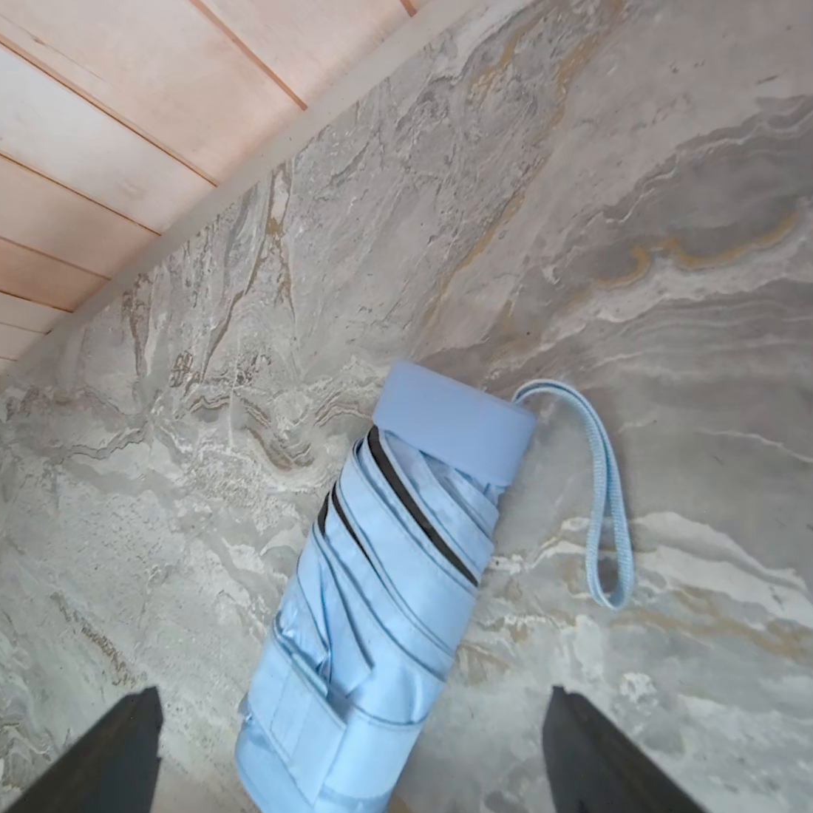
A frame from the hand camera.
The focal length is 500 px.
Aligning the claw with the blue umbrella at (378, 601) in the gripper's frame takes 0.6 cm to the right and 2.6 cm down.
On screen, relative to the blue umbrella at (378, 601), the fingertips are lower.
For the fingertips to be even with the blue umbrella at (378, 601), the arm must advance 5.6 cm.
